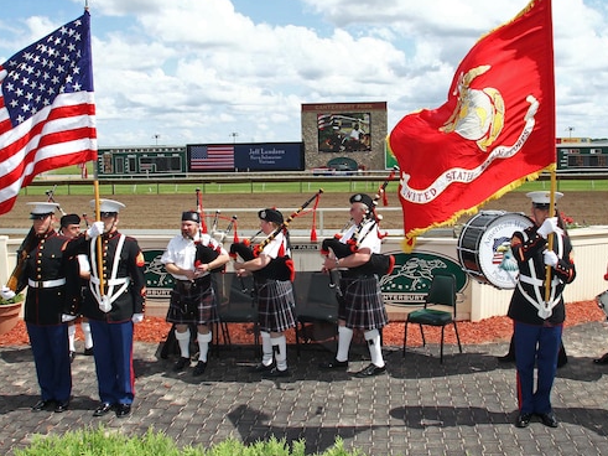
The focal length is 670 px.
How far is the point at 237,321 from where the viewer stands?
8.65 metres

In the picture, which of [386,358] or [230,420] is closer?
[230,420]

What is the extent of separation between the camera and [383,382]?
771cm

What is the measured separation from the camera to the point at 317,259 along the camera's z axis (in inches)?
412

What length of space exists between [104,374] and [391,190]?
2969 cm

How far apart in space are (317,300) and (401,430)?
9.93ft

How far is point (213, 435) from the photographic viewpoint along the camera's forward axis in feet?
20.6

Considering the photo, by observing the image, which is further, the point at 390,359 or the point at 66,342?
the point at 390,359

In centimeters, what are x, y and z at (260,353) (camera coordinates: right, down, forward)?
(-58, 167, 887)

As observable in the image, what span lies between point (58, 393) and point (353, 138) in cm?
5903

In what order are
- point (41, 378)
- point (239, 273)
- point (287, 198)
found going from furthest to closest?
point (287, 198), point (239, 273), point (41, 378)

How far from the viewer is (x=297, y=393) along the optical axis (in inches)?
291

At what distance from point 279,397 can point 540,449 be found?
107 inches

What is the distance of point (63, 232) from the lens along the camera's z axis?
7606 mm

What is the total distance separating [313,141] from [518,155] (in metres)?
58.9

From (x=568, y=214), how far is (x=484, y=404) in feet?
66.2

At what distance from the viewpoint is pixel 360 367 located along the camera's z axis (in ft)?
27.1

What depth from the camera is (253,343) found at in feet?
30.3

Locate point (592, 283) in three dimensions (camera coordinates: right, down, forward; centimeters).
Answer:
(477, 91, 1126)

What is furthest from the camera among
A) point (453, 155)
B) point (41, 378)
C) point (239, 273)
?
point (239, 273)

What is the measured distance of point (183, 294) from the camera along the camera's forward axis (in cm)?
814

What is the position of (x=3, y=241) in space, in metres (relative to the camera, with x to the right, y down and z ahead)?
(-4.63, 0.20, 10.17)

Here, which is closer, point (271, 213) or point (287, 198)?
point (271, 213)
